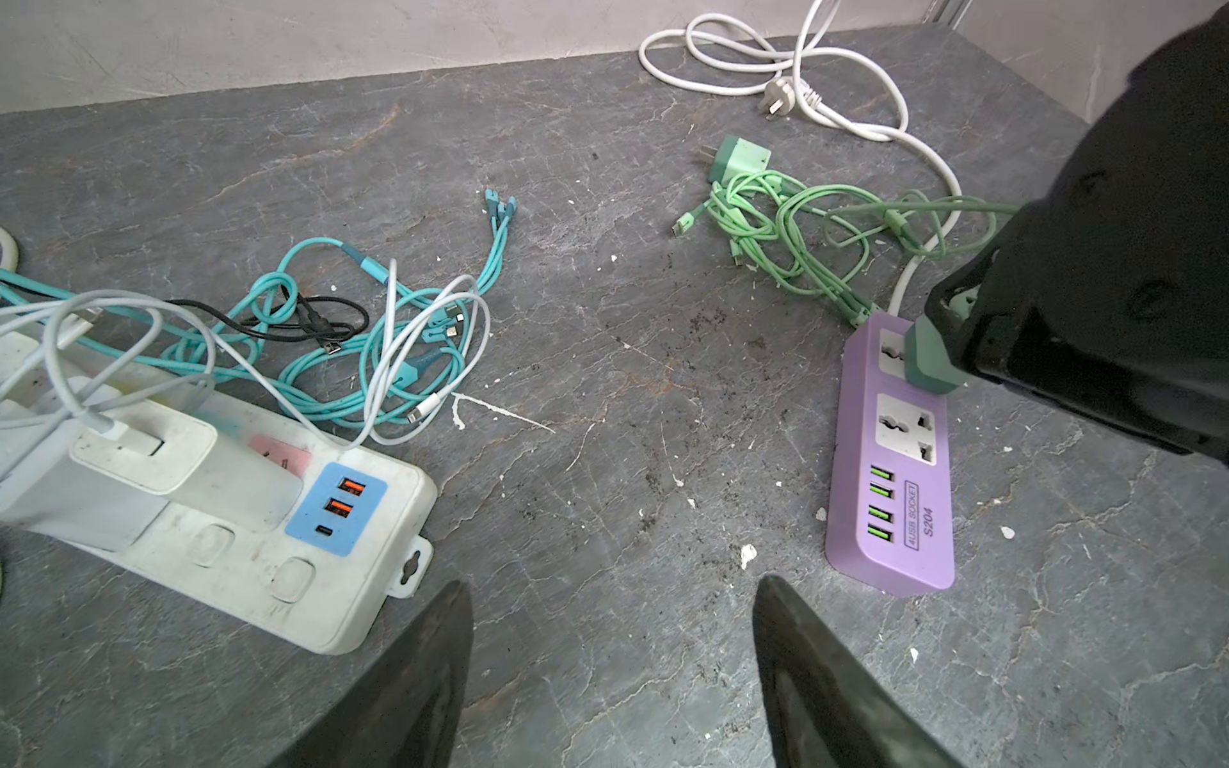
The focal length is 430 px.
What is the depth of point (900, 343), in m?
0.281
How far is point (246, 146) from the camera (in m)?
0.372
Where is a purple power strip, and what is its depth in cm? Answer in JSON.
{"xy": [890, 507], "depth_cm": 22.4}
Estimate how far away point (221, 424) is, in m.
0.219
